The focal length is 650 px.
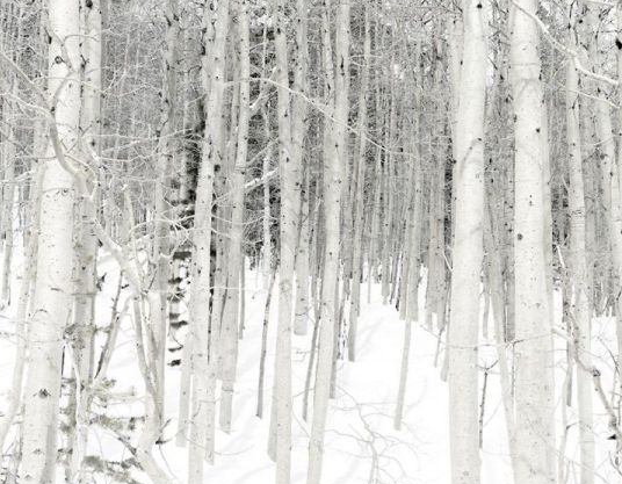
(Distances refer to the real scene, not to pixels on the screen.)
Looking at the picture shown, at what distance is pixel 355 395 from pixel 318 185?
485cm

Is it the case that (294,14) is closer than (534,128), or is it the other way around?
(534,128)

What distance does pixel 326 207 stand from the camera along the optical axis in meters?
9.05

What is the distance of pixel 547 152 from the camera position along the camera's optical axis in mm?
5694

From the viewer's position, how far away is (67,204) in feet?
12.1

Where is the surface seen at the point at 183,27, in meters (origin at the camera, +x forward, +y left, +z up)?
(10.68, 2.11, 3.57)

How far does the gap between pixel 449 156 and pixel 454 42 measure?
19.4 feet

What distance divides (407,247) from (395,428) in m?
4.66

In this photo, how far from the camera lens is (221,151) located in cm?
984

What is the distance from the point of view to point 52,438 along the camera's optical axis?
4139 millimetres

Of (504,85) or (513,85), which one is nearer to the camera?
(513,85)

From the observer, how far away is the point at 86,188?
314 cm

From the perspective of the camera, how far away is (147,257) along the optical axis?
3707mm

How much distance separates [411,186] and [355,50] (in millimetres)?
3436

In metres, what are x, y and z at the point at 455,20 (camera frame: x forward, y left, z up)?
(7.01, -1.57, 2.41)

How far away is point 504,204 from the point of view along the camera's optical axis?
43.7 feet

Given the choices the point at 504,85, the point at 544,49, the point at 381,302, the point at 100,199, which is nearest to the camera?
the point at 100,199

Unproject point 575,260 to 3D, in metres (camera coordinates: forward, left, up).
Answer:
(8.45, -3.41, -0.24)

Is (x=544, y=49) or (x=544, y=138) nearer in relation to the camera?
(x=544, y=138)

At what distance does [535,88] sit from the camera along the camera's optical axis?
4.16 metres

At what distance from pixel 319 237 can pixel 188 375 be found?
35.9ft

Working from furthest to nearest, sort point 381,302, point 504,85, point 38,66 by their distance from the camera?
point 381,302, point 504,85, point 38,66

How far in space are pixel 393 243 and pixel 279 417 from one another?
1394cm
